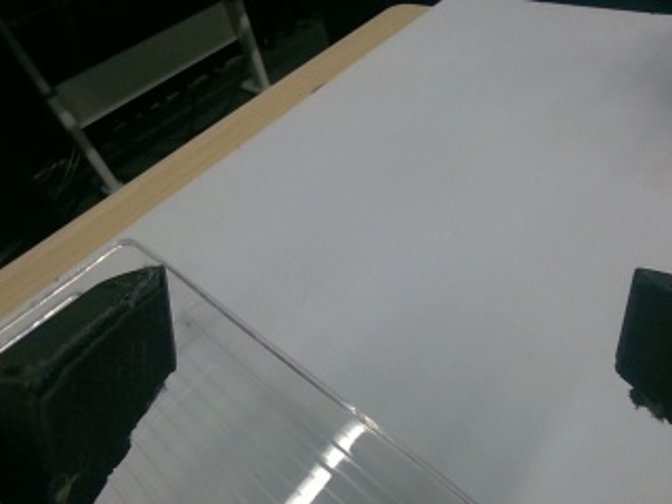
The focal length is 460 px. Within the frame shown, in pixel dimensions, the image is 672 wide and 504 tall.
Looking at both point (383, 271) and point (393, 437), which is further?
point (383, 271)

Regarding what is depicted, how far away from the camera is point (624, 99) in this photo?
395mm

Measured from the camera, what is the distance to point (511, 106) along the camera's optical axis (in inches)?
16.57

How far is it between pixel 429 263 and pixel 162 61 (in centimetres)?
173.4

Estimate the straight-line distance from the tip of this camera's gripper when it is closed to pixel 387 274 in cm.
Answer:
20.6

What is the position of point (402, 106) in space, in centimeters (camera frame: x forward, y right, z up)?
(45.7, 6.7, 14.7)

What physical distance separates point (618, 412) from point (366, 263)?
176 mm

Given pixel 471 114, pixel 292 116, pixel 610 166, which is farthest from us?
pixel 292 116

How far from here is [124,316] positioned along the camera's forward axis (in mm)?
71

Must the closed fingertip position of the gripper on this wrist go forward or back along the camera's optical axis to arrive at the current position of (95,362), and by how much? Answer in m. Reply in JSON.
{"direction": "back", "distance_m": 0.050}

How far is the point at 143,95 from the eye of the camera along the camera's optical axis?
6.557ft

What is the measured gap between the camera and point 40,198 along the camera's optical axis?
132.8 centimetres

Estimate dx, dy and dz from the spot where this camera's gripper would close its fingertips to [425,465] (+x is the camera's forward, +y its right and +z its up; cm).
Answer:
(11.6, 3.1, -10.1)

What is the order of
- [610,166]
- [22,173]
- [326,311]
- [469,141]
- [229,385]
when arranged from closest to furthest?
[229,385] → [326,311] → [610,166] → [469,141] → [22,173]

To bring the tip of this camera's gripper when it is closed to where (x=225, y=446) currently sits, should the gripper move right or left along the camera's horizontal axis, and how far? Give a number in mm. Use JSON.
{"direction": "left", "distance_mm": 75}

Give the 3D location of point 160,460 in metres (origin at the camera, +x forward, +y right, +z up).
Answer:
(0.257, -0.098, -0.117)

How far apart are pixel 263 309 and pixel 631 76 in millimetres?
398

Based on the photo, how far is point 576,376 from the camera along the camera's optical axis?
0.797 feet

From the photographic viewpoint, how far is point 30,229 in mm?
1362

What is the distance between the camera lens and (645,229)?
0.977 feet

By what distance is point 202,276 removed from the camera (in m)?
0.353

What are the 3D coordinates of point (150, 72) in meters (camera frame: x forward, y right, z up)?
(1.708, -0.686, 0.664)

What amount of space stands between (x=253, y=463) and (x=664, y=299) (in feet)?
0.734

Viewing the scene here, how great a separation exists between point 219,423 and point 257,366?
0.039 meters

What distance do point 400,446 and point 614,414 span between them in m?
0.111

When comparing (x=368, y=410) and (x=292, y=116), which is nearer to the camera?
(x=368, y=410)

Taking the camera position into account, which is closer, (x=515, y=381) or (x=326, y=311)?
(x=515, y=381)
